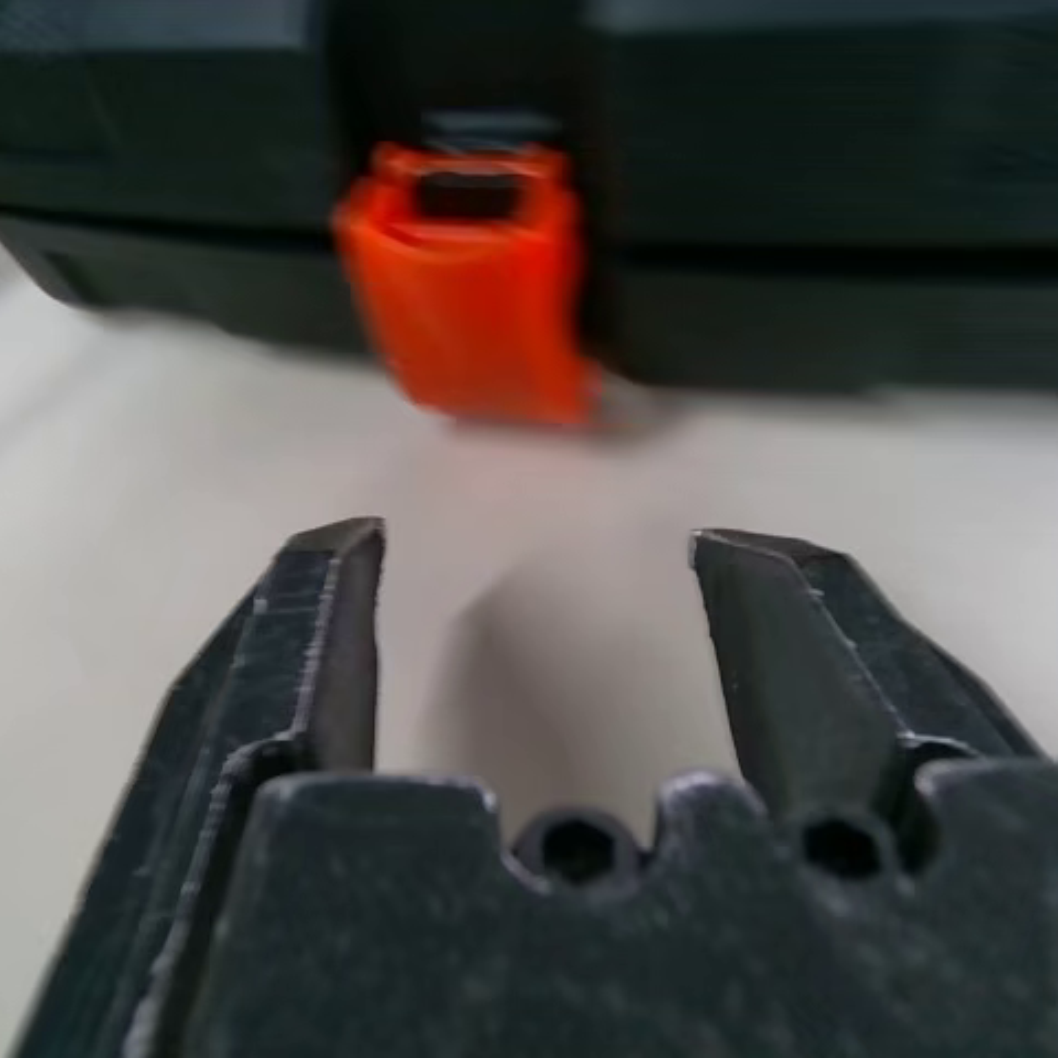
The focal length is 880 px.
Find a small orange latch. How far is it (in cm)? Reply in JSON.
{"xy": [459, 243], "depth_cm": 10.8}
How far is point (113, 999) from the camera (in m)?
0.055
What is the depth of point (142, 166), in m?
0.132
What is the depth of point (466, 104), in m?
0.113
